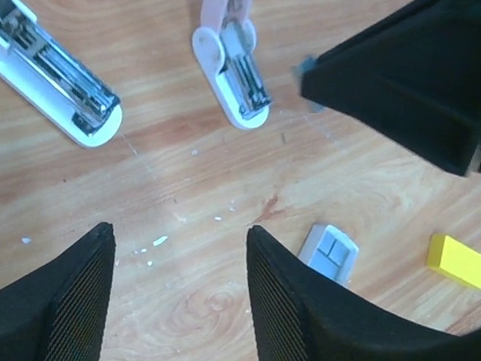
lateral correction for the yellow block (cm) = right: 20
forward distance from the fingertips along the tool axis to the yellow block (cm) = 10
